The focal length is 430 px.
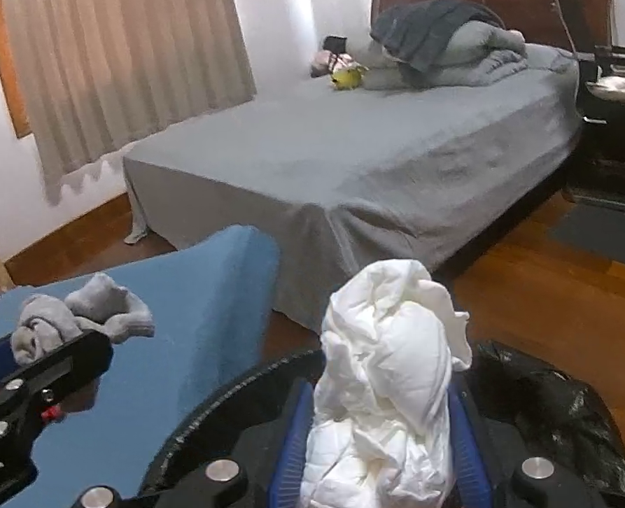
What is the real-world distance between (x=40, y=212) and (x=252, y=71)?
180.7 centimetres

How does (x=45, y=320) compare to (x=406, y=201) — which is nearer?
(x=45, y=320)

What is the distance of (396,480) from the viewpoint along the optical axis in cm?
9.4

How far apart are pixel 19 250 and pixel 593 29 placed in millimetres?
3661

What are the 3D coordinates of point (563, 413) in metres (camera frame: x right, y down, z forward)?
(0.168, 0.109, 0.242)

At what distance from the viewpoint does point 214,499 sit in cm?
7.0

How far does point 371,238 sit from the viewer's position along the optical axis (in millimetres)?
964

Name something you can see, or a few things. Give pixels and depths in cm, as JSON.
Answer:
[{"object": "crumpled white wad", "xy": [385, 418], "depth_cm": 10.2}]

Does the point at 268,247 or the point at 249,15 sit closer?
the point at 268,247

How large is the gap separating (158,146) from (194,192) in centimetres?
62.1

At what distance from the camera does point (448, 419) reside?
10.0 centimetres

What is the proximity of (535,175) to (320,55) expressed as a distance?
2.42 meters

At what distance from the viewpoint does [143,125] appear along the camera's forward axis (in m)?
2.60

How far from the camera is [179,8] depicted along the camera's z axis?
2479 mm

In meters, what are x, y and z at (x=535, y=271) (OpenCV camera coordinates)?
(0.695, 0.051, 1.222)

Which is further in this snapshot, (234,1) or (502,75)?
(234,1)

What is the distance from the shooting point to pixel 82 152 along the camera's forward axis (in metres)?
2.38

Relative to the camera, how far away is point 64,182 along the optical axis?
2415 millimetres
